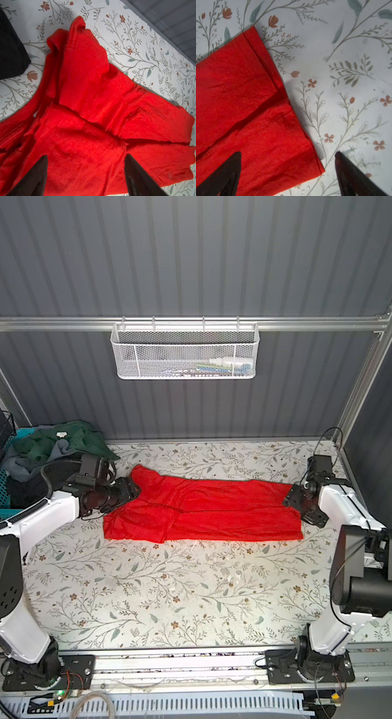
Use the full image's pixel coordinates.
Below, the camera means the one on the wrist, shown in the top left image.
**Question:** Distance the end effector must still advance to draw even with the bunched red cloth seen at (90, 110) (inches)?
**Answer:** About 4.4 inches

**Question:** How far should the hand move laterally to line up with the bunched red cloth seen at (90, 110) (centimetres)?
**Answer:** Right by 1.1 centimetres

